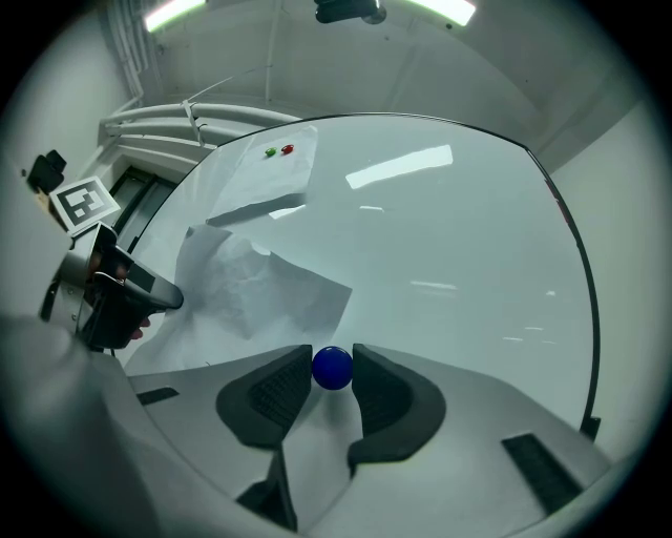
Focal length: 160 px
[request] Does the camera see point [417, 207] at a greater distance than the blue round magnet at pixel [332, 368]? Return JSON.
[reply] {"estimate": true}
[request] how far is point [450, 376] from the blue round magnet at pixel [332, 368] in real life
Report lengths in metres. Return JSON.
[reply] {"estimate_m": 0.074}
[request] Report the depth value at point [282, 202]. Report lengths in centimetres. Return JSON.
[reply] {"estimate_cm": 21.4}
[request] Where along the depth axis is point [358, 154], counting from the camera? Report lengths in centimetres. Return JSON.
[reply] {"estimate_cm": 23.7}
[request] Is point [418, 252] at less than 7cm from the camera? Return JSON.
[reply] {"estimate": false}
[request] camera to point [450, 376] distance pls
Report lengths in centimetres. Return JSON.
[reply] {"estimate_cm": 5.4}
